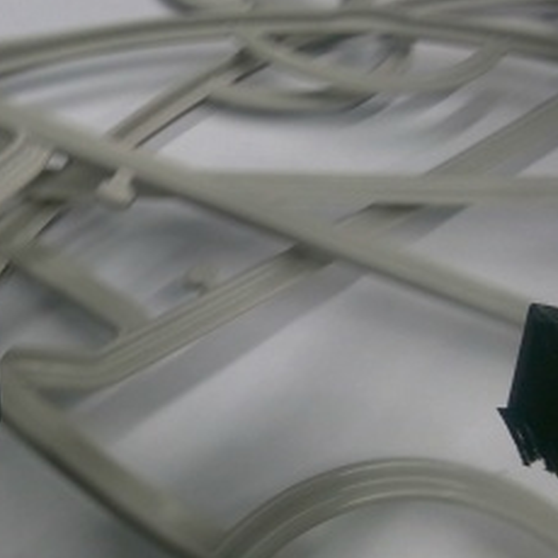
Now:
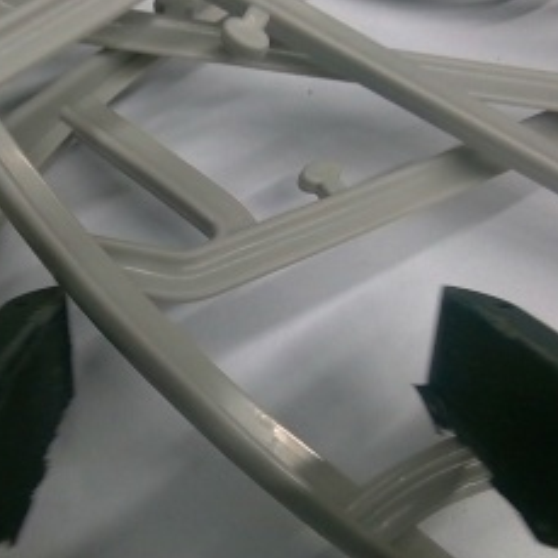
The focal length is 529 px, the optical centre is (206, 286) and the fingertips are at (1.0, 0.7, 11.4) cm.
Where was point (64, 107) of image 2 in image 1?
out of view
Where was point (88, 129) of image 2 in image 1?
[18, 262]
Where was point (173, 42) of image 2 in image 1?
[79, 188]
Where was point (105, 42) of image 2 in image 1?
[27, 193]
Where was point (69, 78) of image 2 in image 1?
[3, 223]
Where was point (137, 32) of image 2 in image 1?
[50, 184]
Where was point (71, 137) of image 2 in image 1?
[7, 267]
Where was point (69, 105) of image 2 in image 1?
[3, 244]
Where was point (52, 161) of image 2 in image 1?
out of view
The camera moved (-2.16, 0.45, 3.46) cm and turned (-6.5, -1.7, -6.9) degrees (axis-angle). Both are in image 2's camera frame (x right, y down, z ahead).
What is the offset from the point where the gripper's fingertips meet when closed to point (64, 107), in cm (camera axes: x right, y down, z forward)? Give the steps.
Same point in image 1: out of view, so can't triangulate
Depth by eye: about 12.1 cm
Right of the camera = (x - centre x) * depth / focal length = (64 - 206) * 12.1 / 529 = -3.2 cm
Down from the camera = (y - centre y) * depth / focal length = (107 - 286) * 12.1 / 529 = -4.1 cm
Offset = (right, down, depth) - fingertips = (-3.2, -4.1, 12.1) - (1.0, 0.7, 11.4) = (-4.2, -4.8, 0.7) cm
Would the fingertips close on that exact spot? no
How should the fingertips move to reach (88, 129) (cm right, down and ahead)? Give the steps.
Same point in image 1: (18, 262)
Lens distortion: small
With the camera's turn undone = (18, 262) rotated by (6.5, 1.7, 6.9) degrees = (41, 180)
Shift in y = 180 - 129 = 51 px
Pixels from centre = 180 - 286 = -106 px
Depth = (focal length * move down - pixels from centre * move ahead) / shift = (529 * 0.45 - (-106) * 3.46) / 51 = (238.05 - (-366.76)) / 51 = 604.81 / 51 = 11.9 cm
Right of the camera = (x - centre x) * depth / focal length = (88 - 206) * 11.9 / 529 = -2.7 cm
Down from the camera = (y - centre y) * depth / focal length = (129 - 286) * 11.9 / 529 = -3.5 cm
Offset = (right, down, depth) - fingertips = (-2.7, -3.5, 11.9) - (1.0, 0.7, 11.4) = (-3.7, -4.2, 0.5) cm
Would the fingertips close on that exact spot? no
